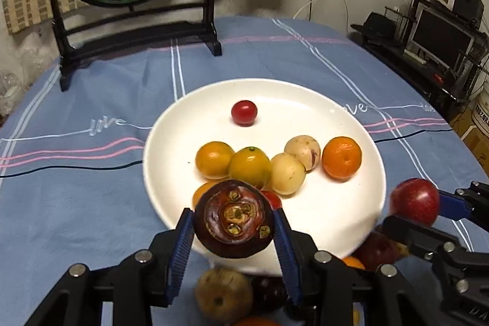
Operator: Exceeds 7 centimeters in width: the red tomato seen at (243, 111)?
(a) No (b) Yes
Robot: a
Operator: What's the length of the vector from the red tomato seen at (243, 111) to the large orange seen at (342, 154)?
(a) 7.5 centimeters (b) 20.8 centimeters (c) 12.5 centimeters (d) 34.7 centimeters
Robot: c
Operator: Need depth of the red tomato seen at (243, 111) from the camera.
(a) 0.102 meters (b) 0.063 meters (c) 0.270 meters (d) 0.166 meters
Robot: c
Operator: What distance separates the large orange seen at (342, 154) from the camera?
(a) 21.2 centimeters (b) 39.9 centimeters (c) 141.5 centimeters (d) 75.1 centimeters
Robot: a
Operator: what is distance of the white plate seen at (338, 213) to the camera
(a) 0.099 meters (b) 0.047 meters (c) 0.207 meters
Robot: c
